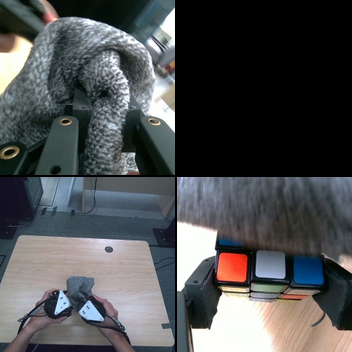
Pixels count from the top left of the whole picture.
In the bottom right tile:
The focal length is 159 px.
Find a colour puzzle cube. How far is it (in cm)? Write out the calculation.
Position in the image: (270, 272)
Endpoints: (214, 263), (326, 286)
Span in pixels = sqrt((326 - 214)^2 + (286 - 263)^2) = 114 px
Actual span ≈ 6.0 cm
Distance from the camera = focal length * actual span / span in pixels = 159 * 6.0 / 114 = 8.4 cm
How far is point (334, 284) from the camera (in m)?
0.078
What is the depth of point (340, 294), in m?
0.074
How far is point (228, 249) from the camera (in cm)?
8.5
